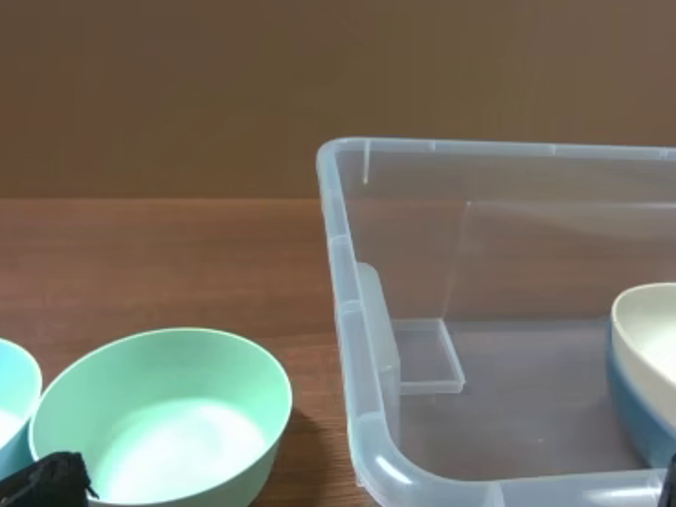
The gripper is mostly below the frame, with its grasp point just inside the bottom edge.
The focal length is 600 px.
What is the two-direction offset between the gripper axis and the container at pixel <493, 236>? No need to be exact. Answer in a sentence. In the end effector's frame, pointing the fingers straight at the container at pixel <493, 236> calls for a shift of 8 centimetres to the right and 8 centimetres down.
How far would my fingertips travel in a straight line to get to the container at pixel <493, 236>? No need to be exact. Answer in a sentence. The gap between the jaw tips and the container at pixel <493, 236> is about 32 centimetres.
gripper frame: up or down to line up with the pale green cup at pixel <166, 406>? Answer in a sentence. In the tool frame, pointing straight at the pale green cup at pixel <166, 406> requires the gripper to move down.
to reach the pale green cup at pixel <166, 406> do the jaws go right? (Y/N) N
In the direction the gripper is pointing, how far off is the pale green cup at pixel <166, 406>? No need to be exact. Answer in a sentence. Counting only the direction the gripper points, the pale green cup at pixel <166, 406> is ahead of the jaw tips by 20 centimetres.
